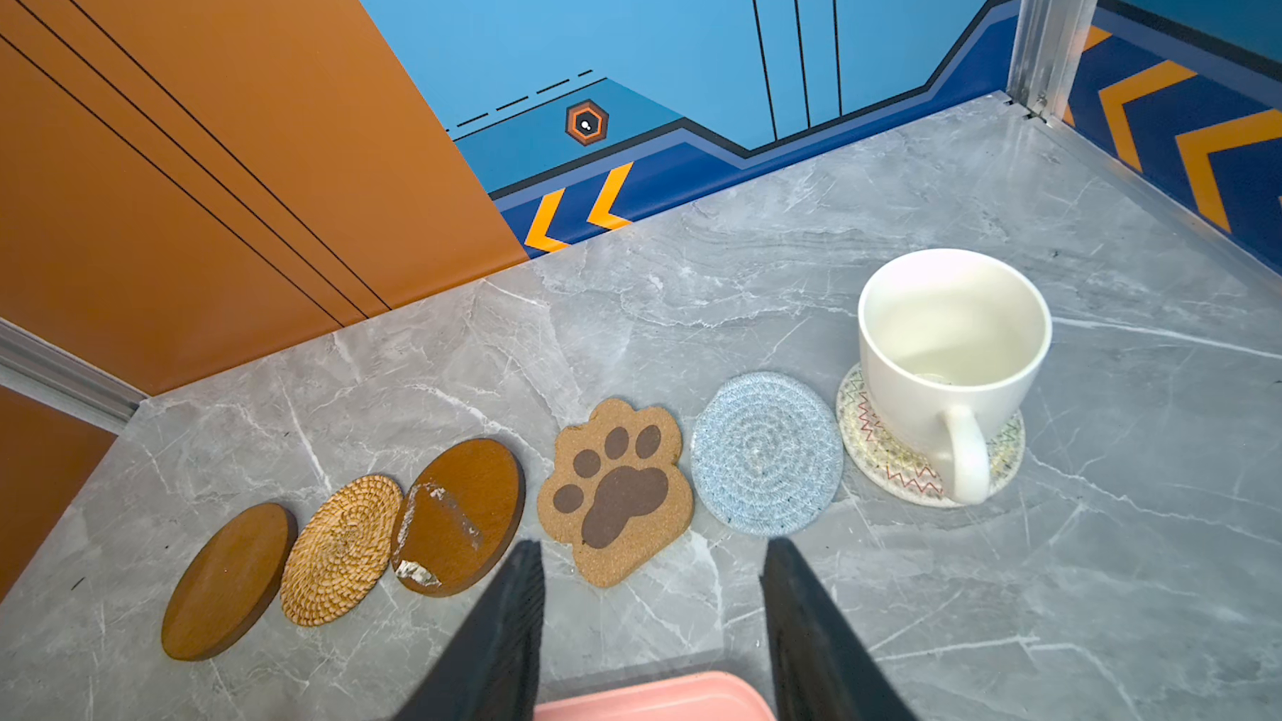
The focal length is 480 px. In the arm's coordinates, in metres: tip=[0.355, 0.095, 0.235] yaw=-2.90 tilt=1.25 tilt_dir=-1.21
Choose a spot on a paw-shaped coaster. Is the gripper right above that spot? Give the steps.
Paw-shaped coaster: at (614, 505)
Going straight down, the gripper lands at: (798, 696)
Gap right in the image ≈ -0.108 m
Gap up in the image ≈ 0.103 m
Image right, in the arm's axes = (cos(yaw), sin(yaw)) = (cos(-2.90), sin(-2.90)) = (-0.971, -0.239)
Image up, in the arm's axes = (-sin(yaw), cos(yaw)) = (0.239, -0.971)
Move = gap right × image right + gap up × image up = -0.108 × (-0.971, -0.239) + 0.103 × (0.239, -0.971) = (0.129, -0.074) m
Target = tip + move = (0.355, 0.095) + (0.129, -0.074) = (0.484, 0.021) m
Distance to move = √(0.129² + (-0.074)²) = 0.149 m
Lined up (within 0.02 m)? 0.149 ≥ 0.02, so no
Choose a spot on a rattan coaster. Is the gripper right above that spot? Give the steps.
Rattan coaster: at (339, 558)
Going straight down, the gripper lands at: (798, 696)
Gap right in the image ≈ -0.345 m
Gap up in the image ≈ 0.093 m
Image right, in the arm's axes = (cos(yaw), sin(yaw)) = (cos(-2.90), sin(-2.90)) = (-0.971, -0.239)
Image up, in the arm's axes = (-sin(yaw), cos(yaw)) = (0.239, -0.971)
Move = gap right × image right + gap up × image up = -0.345 × (-0.971, -0.239) + 0.093 × (0.239, -0.971) = (0.357, -0.008) m
Target = tip + move = (0.355, 0.095) + (0.357, -0.008) = (0.712, 0.087) m
Distance to move = √(0.357² + (-0.008)²) = 0.357 m
Lined up (within 0.02 m)? 0.357 ≥ 0.02, so no
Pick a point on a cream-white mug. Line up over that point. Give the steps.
Cream-white mug: at (954, 316)
Going straight down, the gripper lands at: (798, 696)
Gap right in the image ≈ 0.128 m
Gap up in the image ≈ 0.152 m
Image right, in the arm's axes = (cos(yaw), sin(yaw)) = (cos(-2.90), sin(-2.90)) = (-0.971, -0.239)
Image up, in the arm's axes = (-sin(yaw), cos(yaw)) = (0.239, -0.971)
Move = gap right × image right + gap up × image up = 0.128 × (-0.971, -0.239) + 0.152 × (0.239, -0.971) = (-0.088, -0.178) m
Target = tip + move = (0.355, 0.095) + (-0.088, -0.178) = (0.267, -0.083) m
Distance to move = √((-0.088)² + (-0.178)²) = 0.199 m
Lined up to begin with (within 0.02 m)? 0.199 ≥ 0.02, so no
